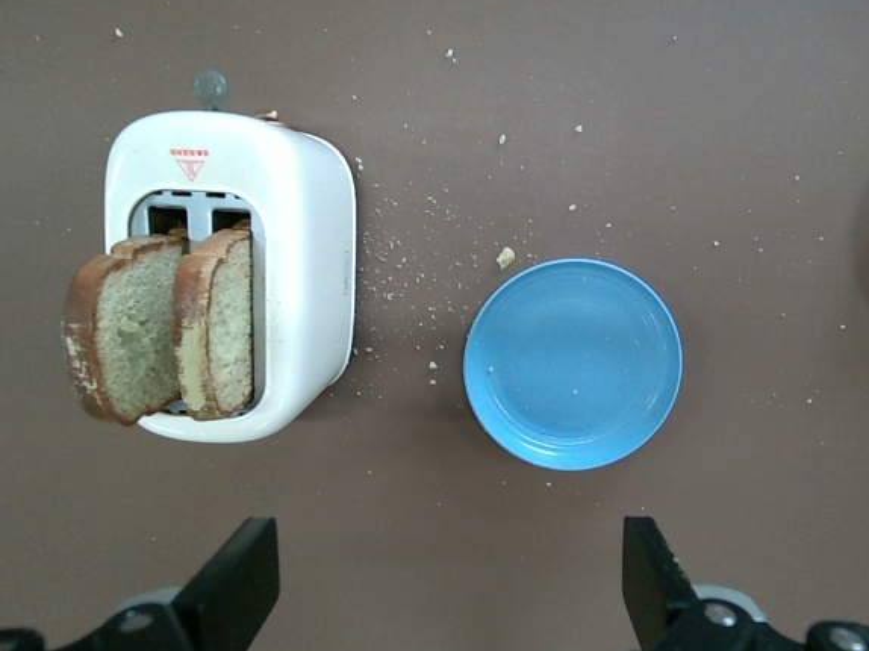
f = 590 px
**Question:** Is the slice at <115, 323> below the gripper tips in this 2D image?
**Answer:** no

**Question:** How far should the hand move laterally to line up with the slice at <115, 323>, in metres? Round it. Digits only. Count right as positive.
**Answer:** -0.20

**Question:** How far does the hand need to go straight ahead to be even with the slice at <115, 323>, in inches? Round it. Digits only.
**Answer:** 7

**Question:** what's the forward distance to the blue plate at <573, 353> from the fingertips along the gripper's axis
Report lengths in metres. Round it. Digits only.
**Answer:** 0.38

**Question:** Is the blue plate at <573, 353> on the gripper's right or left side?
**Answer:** right

